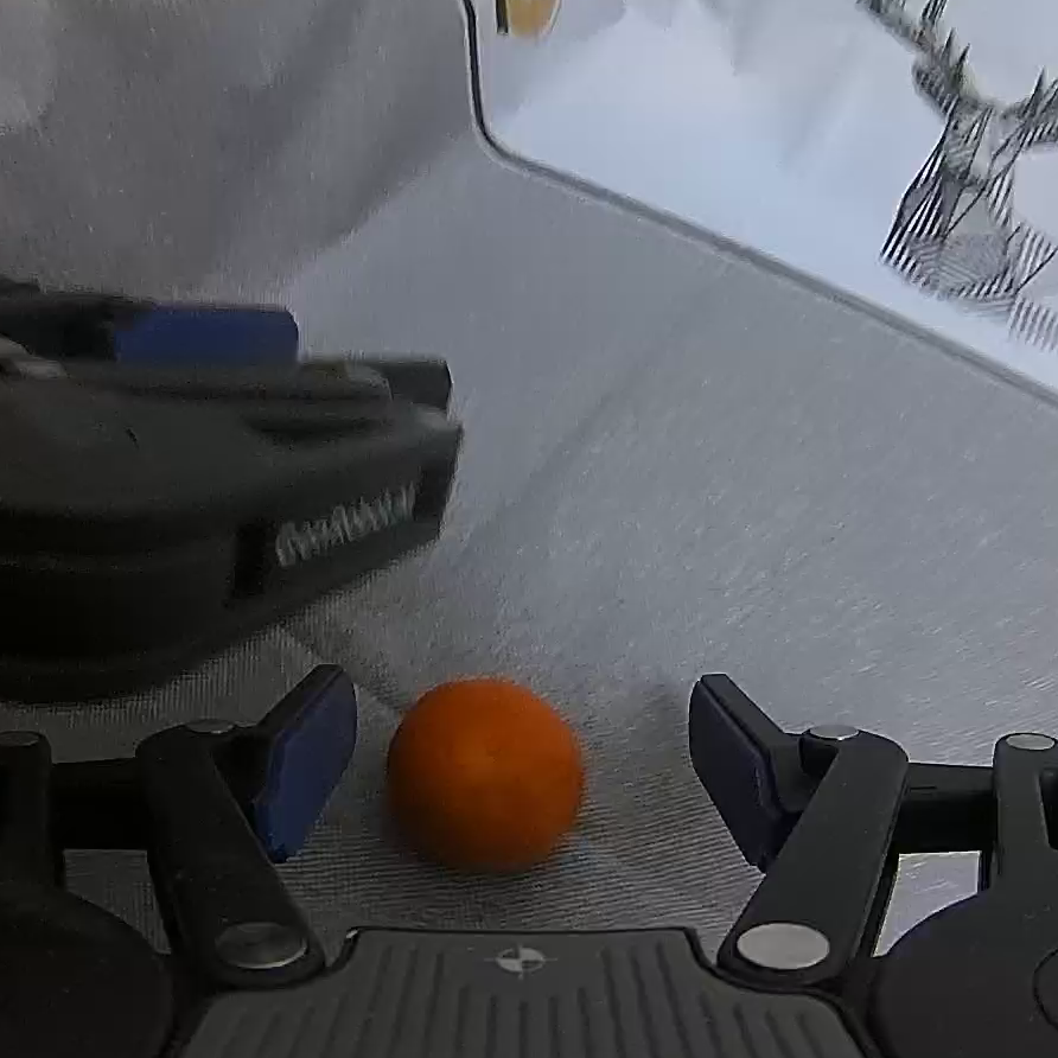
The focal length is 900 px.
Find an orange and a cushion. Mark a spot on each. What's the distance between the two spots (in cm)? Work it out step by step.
Orange: at (485, 775), depth ≈ 15.1 cm
Cushion: at (58, 43), depth ≈ 18.1 cm
Offset in the image plane ≈ 19.3 cm
Depth offset = 18.1 − 15.1 = 3.0 cm
Total distance = √(offset in the image plane² + depth offset²) = √(19.3² + 3.0²) = 19.5 cm
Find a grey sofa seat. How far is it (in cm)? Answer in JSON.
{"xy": [829, 494], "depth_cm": 23.2}
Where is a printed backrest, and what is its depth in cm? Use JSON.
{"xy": [1007, 78], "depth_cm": 31.5}
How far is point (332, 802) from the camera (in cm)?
17.2
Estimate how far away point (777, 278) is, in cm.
29.9
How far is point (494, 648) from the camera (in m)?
0.198
